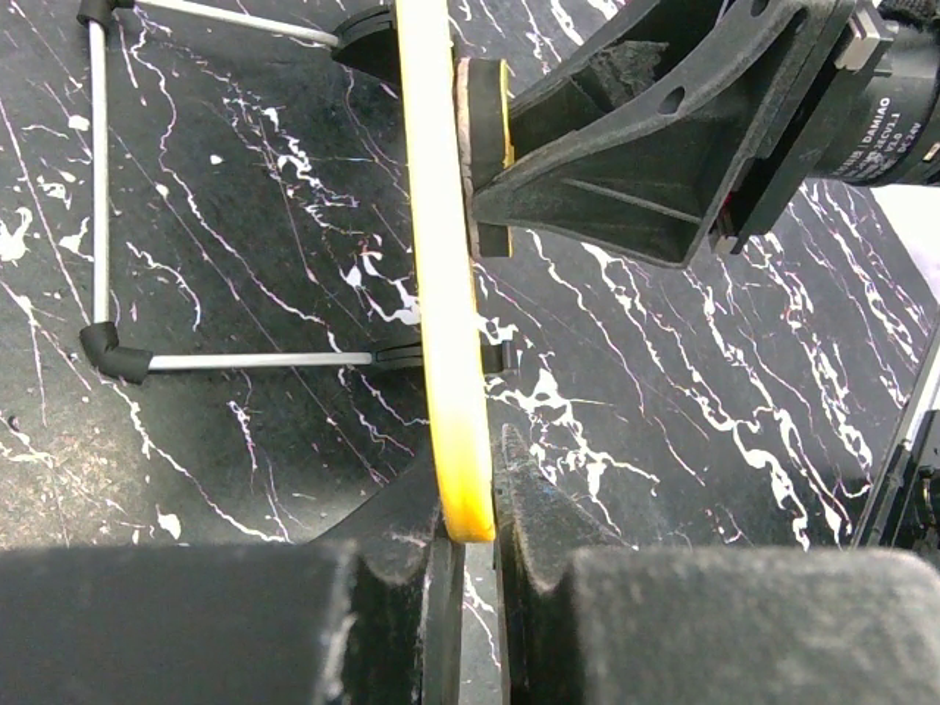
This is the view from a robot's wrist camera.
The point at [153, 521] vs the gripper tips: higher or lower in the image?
In the image, the point at [153, 521] appears lower than the gripper tips.
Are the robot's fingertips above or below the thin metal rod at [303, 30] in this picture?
The robot's fingertips appear below the thin metal rod at [303, 30] in the picture.
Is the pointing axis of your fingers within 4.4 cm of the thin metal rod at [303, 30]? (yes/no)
No
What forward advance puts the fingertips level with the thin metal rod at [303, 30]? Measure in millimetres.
I'd say 228 mm.
